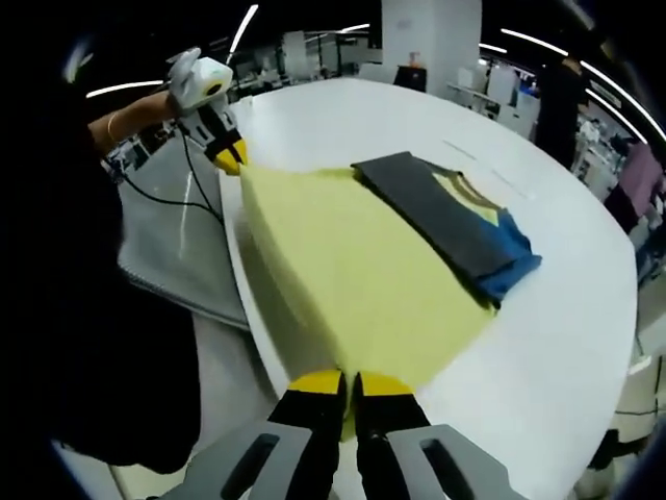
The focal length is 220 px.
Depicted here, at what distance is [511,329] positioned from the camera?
203 mm

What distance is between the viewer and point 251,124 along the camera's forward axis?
68.2 centimetres

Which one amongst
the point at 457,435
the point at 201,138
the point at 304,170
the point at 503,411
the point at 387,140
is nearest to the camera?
the point at 457,435

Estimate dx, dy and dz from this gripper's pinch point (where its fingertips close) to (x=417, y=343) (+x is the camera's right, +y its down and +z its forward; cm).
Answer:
(5.8, 1.7, 6.3)

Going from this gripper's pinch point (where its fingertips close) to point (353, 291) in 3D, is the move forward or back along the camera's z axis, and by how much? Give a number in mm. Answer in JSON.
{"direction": "forward", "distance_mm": 97}

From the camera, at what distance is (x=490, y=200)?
1.105ft

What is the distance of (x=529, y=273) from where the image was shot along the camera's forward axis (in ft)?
0.801

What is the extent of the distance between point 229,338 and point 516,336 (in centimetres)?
35.1

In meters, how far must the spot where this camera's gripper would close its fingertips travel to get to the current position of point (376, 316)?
0.087

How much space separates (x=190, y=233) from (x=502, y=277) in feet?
1.399

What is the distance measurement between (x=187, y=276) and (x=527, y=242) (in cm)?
46.9

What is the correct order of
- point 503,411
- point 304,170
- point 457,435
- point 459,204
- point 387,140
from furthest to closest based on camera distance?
point 387,140, point 304,170, point 459,204, point 503,411, point 457,435

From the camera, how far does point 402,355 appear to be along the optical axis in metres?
0.189

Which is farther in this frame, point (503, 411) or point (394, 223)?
point (394, 223)

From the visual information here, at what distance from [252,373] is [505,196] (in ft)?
1.755

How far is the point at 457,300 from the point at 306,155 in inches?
16.80

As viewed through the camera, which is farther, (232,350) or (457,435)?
(232,350)

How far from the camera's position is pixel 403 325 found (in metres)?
0.204

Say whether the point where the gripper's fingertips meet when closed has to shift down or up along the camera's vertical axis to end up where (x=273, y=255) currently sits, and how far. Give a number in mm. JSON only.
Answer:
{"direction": "up", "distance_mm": 66}

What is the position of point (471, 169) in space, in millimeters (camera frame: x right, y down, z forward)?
(289, -220, 401)

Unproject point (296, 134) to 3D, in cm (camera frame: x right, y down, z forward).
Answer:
(-13.7, -37.8, 54.1)

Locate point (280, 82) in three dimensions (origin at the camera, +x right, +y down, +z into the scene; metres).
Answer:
(-1.415, -4.116, 3.497)

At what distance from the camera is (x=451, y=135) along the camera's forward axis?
51.3cm

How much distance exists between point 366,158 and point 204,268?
37.2 centimetres

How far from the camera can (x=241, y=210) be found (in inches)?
13.95

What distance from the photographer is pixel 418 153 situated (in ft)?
1.437

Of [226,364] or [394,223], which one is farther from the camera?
[394,223]
